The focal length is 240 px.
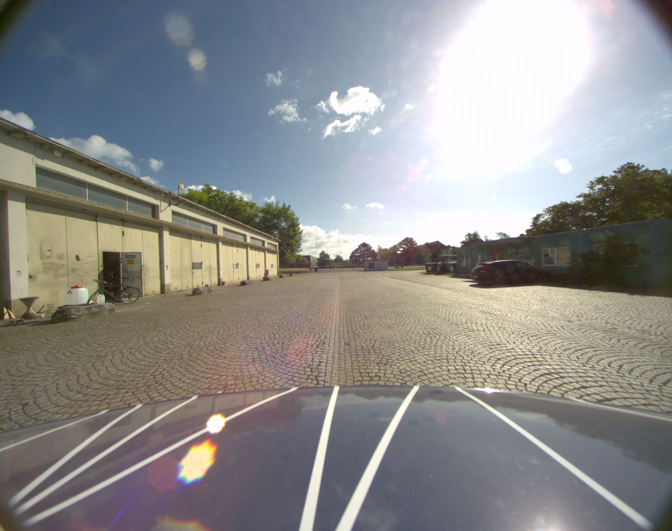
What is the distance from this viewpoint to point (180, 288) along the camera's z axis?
1431cm

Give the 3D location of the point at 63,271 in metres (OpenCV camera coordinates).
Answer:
(-9.63, 0.11, 8.31)

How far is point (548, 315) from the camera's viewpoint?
703 cm

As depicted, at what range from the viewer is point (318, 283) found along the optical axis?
21.9 m

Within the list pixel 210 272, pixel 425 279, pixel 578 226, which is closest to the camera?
pixel 210 272

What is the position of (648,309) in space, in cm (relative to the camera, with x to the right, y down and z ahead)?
(910, 122, 690)

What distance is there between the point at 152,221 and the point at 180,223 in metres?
2.85

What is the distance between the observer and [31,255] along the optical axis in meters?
7.45

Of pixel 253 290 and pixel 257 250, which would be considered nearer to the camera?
pixel 253 290

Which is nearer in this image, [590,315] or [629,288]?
[590,315]

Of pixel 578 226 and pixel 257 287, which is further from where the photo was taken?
pixel 578 226

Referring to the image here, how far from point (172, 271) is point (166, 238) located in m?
1.91

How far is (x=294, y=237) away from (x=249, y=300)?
30.2m

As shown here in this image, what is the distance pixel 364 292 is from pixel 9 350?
12.0m

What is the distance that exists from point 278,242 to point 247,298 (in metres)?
25.6

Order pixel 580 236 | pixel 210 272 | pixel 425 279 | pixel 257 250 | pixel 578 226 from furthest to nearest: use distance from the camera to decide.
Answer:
pixel 578 226 > pixel 257 250 > pixel 425 279 > pixel 210 272 > pixel 580 236

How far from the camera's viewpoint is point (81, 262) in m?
8.88

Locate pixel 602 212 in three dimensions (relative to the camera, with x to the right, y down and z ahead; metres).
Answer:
(37.04, -7.79, 33.01)

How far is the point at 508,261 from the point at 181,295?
22923mm

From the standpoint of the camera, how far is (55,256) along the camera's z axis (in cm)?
809

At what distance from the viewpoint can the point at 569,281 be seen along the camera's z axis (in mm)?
12640

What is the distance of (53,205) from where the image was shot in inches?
313

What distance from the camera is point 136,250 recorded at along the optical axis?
11295mm
